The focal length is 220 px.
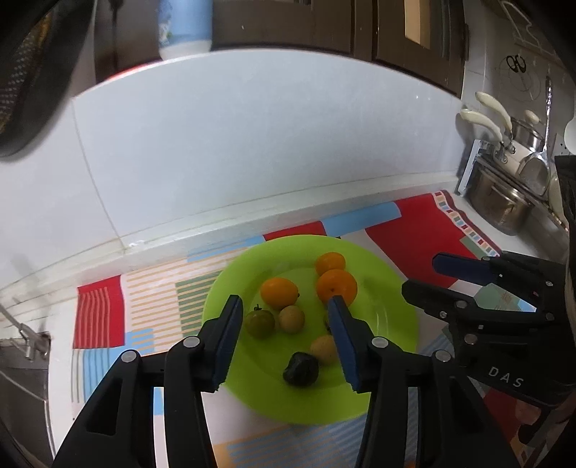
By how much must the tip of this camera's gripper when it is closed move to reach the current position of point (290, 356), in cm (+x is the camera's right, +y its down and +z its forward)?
(0.5, 6.8, 5.5)

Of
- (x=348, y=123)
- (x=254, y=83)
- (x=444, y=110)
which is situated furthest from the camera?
(x=444, y=110)

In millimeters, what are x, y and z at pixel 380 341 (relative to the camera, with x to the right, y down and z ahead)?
(38, 39, 77)

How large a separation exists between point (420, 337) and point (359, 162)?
9.89 inches

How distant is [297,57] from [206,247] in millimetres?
252

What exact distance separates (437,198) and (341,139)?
0.285 m

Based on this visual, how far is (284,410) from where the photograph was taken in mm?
138

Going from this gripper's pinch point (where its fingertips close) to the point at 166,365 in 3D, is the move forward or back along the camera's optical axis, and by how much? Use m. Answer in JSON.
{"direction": "back", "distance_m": 0.069}

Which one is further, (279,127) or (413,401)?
(279,127)

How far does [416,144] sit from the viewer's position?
12.53 inches

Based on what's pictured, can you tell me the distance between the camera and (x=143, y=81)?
131 millimetres

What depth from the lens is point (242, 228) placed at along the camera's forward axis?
0.909 feet

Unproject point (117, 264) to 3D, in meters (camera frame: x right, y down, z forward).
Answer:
(-0.219, 0.026, 0.226)

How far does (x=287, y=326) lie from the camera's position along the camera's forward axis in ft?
0.627

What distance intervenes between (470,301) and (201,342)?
0.458 ft

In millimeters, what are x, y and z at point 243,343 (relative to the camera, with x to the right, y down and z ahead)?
(-39, 92, 188)

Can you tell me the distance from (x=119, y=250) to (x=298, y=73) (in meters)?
0.303

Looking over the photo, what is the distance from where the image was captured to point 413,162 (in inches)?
13.56

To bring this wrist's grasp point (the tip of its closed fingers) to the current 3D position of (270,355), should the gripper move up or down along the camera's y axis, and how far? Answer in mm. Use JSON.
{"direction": "down", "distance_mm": 67}

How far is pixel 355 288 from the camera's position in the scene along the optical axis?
0.210 meters

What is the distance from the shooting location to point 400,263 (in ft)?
0.902

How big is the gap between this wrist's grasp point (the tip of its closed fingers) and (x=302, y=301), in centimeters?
10.5

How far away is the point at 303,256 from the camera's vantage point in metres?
0.268

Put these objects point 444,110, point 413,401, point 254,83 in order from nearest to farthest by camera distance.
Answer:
point 413,401 < point 254,83 < point 444,110

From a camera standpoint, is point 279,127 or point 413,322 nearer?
point 413,322

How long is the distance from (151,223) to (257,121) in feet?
0.563

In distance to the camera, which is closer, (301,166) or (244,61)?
(244,61)
